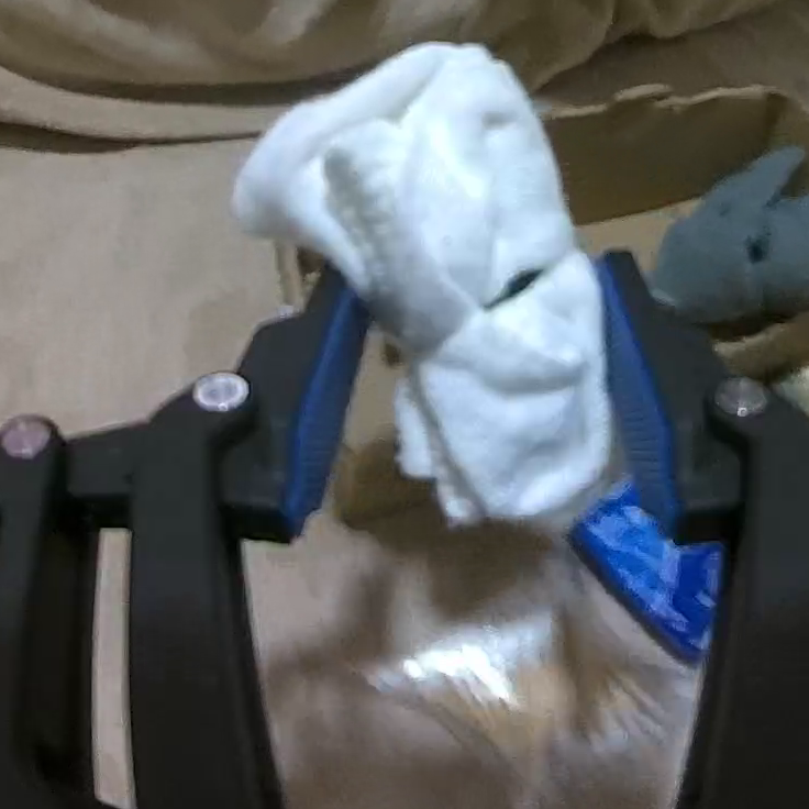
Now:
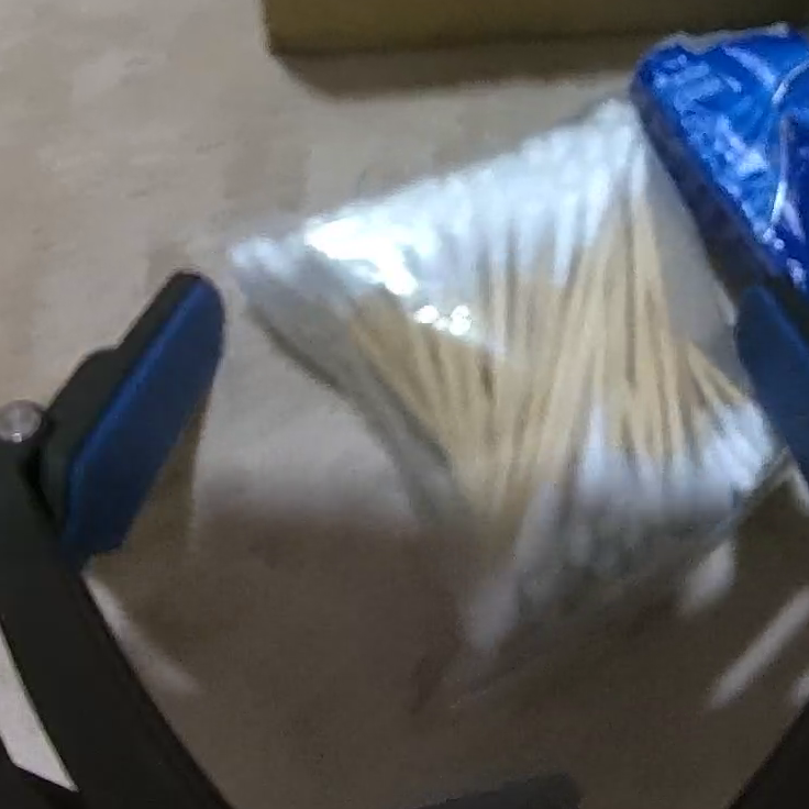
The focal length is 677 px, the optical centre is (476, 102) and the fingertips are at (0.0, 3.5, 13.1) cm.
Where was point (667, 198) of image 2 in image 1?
[610, 611]
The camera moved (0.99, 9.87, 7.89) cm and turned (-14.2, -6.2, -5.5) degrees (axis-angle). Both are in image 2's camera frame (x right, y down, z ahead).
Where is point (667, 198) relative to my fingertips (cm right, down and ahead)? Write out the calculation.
Same point in image 1: (610, 611)
Lens distortion: too large to triangulate
Depth by eye ~ 12.5 cm
Right of the camera = (x - centre x) * depth / focal length = (667 - 476) * 12.5 / 677 = 3.5 cm
Down from the camera = (y - centre y) * depth / focal length = (198 - 102) * 12.5 / 677 = 1.8 cm
From the fingertips = (right, down, depth) - fingertips = (3.5, 1.8, 12.5) - (0.0, 3.5, 13.1) = (3.5, -1.7, -0.6) cm
Is that point where the fingertips would close? maybe
